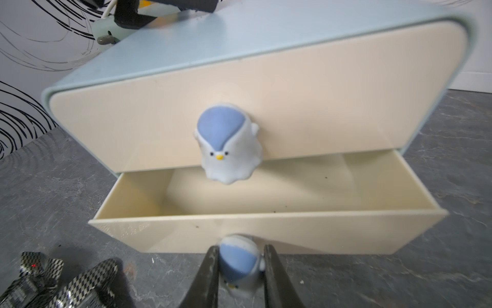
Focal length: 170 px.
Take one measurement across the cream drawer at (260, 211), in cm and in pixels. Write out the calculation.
Actual span ≈ 16.6 cm
Opposite edges: (90, 224), (432, 198)
Span in the image = sqrt((432 - 90)^2 + (224 - 198)^2) = 343 px
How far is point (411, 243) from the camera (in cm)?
15.2
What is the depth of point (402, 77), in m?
0.064
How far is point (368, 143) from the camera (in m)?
0.086
